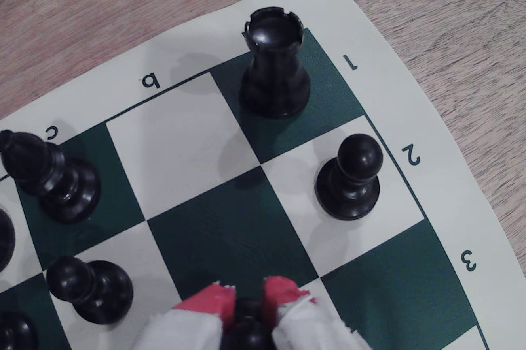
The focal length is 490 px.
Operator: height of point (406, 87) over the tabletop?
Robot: 0.0 centimetres
